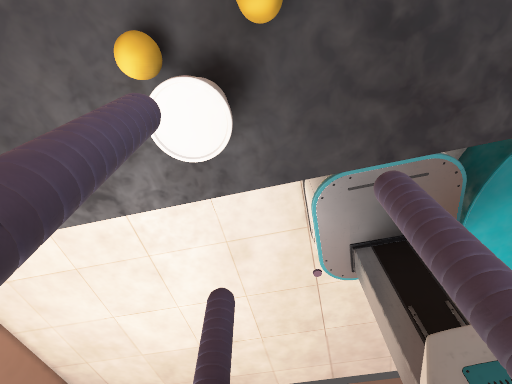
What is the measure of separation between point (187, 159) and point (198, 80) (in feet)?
0.323

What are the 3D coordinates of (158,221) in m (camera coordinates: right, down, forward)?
(-0.449, 0.136, 1.260)

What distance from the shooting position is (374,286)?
83.8cm

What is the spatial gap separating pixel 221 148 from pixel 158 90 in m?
0.097

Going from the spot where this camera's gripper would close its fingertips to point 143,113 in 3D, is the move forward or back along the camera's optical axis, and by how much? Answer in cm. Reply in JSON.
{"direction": "back", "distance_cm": 4.6}

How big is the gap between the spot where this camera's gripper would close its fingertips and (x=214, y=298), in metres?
0.061

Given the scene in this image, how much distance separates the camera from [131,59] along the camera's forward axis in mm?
317

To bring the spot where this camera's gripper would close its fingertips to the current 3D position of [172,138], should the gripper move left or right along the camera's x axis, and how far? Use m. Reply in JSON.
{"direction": "left", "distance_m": 0.103}

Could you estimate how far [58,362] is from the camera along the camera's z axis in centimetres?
184.4

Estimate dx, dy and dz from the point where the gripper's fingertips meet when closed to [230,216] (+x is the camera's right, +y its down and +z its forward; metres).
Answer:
(-0.115, 0.104, 1.108)

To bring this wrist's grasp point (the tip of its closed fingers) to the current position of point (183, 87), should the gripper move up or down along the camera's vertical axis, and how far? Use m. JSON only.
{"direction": "up", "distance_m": 0.126}

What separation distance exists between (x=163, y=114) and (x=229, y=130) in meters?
0.080

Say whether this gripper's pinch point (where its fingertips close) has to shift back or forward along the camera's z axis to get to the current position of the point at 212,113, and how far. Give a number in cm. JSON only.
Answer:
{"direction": "forward", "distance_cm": 18.5}

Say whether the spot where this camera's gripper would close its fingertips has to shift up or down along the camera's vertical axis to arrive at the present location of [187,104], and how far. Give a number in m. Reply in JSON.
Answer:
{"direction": "up", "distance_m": 0.110}

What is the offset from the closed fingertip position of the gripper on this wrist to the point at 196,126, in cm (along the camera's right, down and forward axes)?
(-7.1, -8.7, 19.3)

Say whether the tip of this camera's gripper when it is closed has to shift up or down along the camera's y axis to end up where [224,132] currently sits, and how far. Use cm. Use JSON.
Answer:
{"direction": "up", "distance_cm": 8.1}

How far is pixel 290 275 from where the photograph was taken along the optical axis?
4.732 feet

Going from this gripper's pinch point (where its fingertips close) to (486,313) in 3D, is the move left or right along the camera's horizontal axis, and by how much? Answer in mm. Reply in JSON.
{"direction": "right", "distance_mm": 58}

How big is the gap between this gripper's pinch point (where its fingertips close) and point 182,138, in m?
0.232

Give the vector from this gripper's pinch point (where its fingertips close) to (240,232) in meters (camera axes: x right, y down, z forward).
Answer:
(-0.072, 0.184, 1.155)
